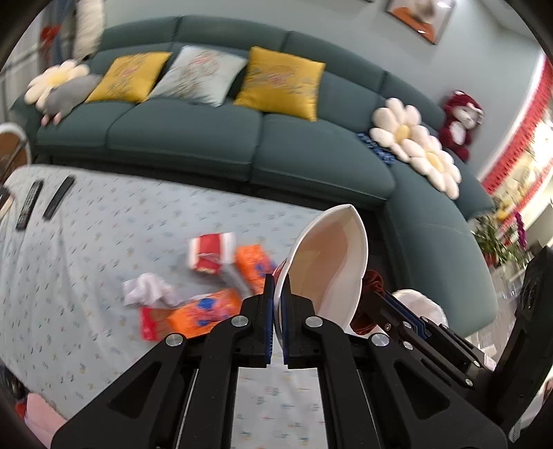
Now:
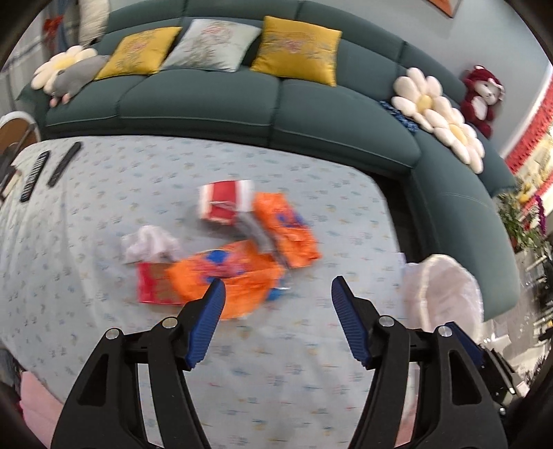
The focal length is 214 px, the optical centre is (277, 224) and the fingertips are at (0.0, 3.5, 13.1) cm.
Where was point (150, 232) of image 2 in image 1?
[148, 280]
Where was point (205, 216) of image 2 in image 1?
[194, 266]
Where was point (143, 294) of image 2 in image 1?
[146, 332]
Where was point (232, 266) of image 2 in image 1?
[219, 311]
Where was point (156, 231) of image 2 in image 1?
[153, 279]
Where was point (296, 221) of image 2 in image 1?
[271, 269]
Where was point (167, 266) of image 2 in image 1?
[166, 311]
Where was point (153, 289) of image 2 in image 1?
[154, 329]
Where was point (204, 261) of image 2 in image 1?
[196, 308]
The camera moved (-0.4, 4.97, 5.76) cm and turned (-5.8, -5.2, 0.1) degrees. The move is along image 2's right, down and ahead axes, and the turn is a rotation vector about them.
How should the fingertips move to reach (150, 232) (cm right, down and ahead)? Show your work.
Match in image 1: (148, 280)
Lens distortion: too large to triangulate
Depth by eye ~ 26.3 cm
Right of the camera ~ -17.8 cm
Down from the camera ~ 1.1 cm
Offset = (right, down, depth) - fingertips = (-17.8, 1.1, 26.3) - (0.0, 3.5, 13.1) = (-17.8, -2.4, 13.2) cm
Between the fingers? no
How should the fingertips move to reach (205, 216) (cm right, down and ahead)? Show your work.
Match in image 1: (194, 266)
Lens distortion: too large to triangulate
Depth by eye ~ 30.5 cm
Right of the camera ~ -10.7 cm
Down from the camera ~ -1.3 cm
Offset = (right, down, depth) - fingertips = (-10.7, -1.3, 30.5) - (0.0, 3.5, 13.1) = (-10.7, -4.8, 17.4) cm
Between the fingers? no
